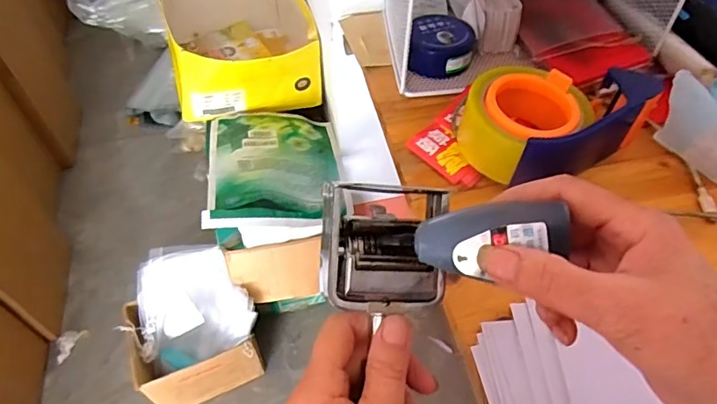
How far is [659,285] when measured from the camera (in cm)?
20.9

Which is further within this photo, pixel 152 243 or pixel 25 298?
pixel 152 243

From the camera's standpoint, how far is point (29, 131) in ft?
3.31

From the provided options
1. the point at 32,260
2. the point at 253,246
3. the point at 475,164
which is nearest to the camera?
the point at 475,164

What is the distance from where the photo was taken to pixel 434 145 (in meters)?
0.44

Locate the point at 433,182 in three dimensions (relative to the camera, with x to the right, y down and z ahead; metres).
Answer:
(0.063, -0.017, 0.426)

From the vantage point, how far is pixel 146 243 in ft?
3.35

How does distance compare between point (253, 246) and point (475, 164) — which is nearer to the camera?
point (475, 164)

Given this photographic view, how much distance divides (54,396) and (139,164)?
1.766 ft

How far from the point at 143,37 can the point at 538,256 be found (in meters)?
1.50

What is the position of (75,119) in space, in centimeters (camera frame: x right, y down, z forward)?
(-67.6, -19.6, 121.1)

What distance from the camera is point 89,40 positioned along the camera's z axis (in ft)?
5.00

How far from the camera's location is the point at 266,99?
79.2cm

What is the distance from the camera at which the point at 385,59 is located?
1.715 ft

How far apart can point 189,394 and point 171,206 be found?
1.498 feet

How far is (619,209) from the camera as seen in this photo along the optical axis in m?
0.23

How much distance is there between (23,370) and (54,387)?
2.56 inches

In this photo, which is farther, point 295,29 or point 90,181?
point 90,181

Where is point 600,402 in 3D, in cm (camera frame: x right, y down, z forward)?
(14.6, 12.1, 30.6)

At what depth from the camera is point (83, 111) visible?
4.285 ft

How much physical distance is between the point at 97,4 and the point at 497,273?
1347 mm

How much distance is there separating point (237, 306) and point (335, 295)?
1.728 ft

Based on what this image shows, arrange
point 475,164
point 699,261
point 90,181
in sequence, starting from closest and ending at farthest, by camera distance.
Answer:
point 699,261 → point 475,164 → point 90,181
